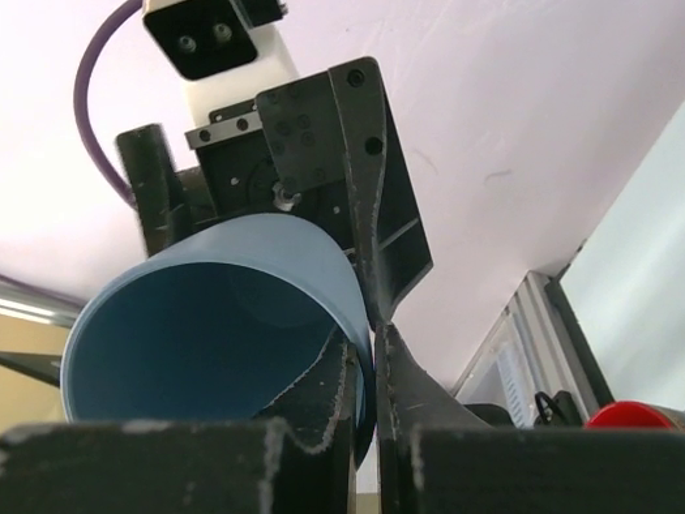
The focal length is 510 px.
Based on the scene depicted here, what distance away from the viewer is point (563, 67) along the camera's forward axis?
1.865ft

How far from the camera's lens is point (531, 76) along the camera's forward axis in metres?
0.578

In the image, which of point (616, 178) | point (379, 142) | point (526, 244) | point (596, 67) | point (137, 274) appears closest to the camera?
point (137, 274)

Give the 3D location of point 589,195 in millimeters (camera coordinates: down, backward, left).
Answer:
(-82, -657, -327)

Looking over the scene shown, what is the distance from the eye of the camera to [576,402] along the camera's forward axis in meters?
0.537

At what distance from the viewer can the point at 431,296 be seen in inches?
30.40

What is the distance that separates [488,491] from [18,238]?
89.1cm

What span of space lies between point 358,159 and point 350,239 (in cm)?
6.1

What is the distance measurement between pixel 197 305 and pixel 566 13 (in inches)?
21.28

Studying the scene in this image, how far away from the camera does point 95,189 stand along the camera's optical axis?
717mm

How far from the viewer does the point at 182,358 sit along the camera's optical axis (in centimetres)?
16.5

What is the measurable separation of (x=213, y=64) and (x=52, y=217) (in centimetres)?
60.6

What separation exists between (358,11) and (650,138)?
0.365 m

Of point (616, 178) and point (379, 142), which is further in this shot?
point (616, 178)

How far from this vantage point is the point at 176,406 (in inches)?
6.10

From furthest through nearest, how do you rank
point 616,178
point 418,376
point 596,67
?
1. point 616,178
2. point 596,67
3. point 418,376

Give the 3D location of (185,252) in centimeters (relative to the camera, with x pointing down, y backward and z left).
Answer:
(-0.1, -11.9, 3.6)

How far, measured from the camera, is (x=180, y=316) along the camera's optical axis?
0.552 feet

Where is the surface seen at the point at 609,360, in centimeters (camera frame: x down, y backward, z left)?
(10.7, -50.5, -27.6)

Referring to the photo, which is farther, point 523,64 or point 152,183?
point 523,64

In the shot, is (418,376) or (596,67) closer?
(418,376)

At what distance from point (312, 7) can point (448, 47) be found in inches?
6.08

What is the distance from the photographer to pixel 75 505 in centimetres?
3.2
